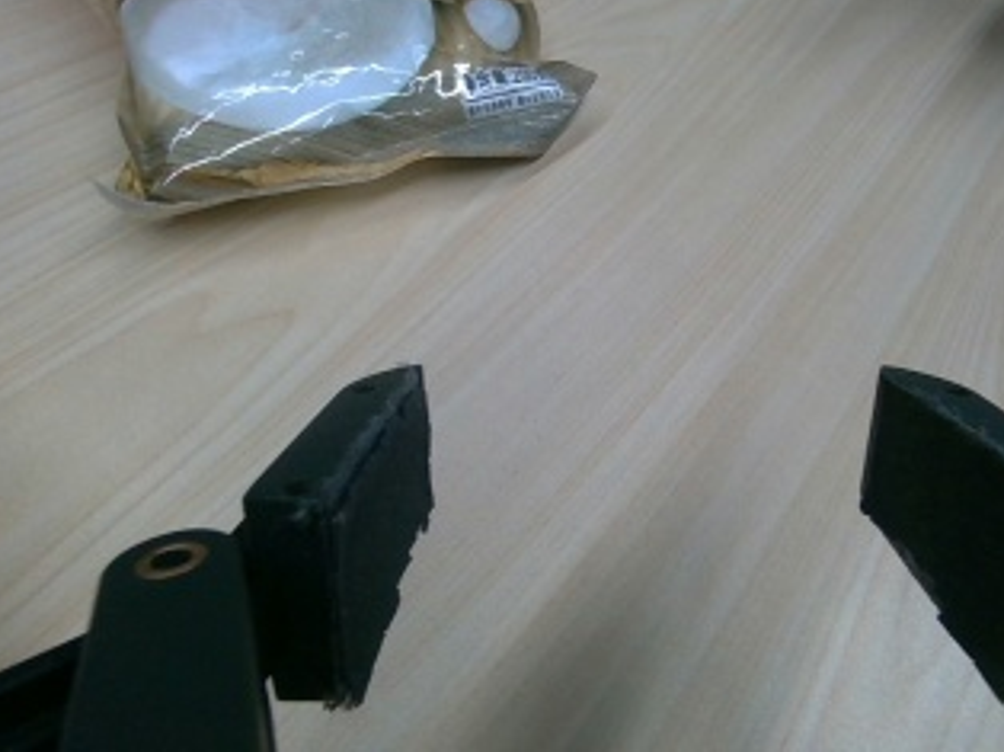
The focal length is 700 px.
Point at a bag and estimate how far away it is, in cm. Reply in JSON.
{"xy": [330, 81], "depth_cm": 19.9}
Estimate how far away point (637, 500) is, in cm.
16.2
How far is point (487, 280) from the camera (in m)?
0.194
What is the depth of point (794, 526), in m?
0.162
